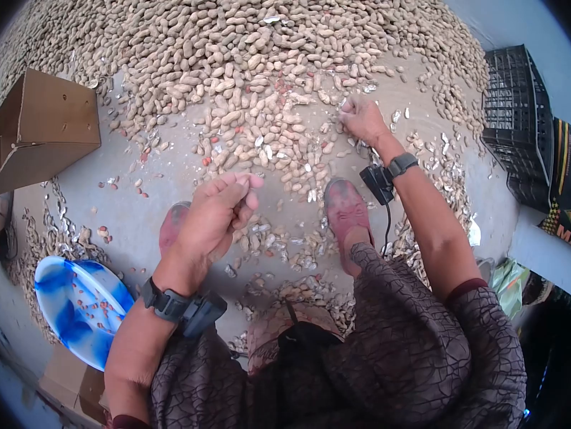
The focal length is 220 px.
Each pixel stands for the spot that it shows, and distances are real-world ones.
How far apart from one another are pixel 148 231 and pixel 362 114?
0.494 meters

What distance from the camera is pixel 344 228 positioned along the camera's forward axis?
1.431ft

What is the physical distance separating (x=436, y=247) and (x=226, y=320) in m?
0.501

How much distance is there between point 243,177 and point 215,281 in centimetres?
31.3

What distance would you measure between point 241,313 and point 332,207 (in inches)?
13.56

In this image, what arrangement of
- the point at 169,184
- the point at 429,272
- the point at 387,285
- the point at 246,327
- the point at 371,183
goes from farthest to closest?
the point at 246,327, the point at 169,184, the point at 371,183, the point at 429,272, the point at 387,285

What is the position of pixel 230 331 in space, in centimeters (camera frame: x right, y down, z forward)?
(-14.9, 31.4, 52.0)

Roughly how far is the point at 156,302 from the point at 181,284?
3.4 centimetres

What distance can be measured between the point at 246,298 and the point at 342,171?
37.3 cm

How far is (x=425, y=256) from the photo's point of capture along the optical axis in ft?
0.909

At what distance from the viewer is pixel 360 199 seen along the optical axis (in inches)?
17.97

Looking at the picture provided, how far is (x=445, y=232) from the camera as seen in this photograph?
24.8 centimetres

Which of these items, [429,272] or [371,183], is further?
[371,183]

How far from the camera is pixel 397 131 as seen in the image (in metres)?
0.463

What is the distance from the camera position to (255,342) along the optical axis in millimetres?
444

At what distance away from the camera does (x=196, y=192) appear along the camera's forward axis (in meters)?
0.240

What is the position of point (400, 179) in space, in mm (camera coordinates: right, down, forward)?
(178, -54, 304)

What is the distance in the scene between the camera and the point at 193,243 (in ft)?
0.680

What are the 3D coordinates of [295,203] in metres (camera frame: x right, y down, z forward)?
(0.021, -0.023, 0.471)

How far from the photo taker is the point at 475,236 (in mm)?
568

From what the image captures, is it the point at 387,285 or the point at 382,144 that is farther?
the point at 382,144

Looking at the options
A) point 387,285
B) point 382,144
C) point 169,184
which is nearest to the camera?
point 387,285
